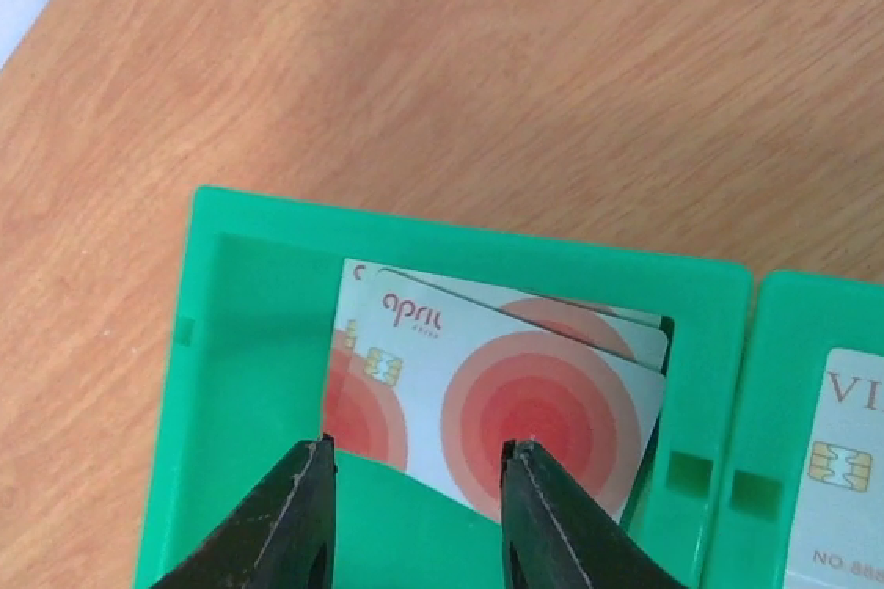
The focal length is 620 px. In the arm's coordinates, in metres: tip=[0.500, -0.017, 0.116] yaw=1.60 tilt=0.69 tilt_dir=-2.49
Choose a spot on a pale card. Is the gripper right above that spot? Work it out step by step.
Pale card: pixel (858, 486)
Going straight down, the gripper lands at: (543, 407)
Offset right in the picture ≈ 0.070 m
Offset up in the picture ≈ -0.013 m
Picture right, in the arm's axes = (cos(yaw), sin(yaw)) = (cos(1.60), sin(1.60)) = (-0.029, 1.000)
Picture up, in the arm's axes = (-sin(yaw), cos(yaw)) = (-1.000, -0.029)
Move = offset right * picture right + offset up * picture up = 0.070 * (-0.029, 1.000) + (-0.013) * (-1.000, -0.029) = (0.011, 0.070) m
New position = tip + move = (0.500, -0.017) + (0.011, 0.070) = (0.511, 0.053) m
Distance to move = sqrt(0.011^2 + 0.070^2) = 0.071 m
Lined up (within 0.02 m)? 0.071 >= 0.02, so no
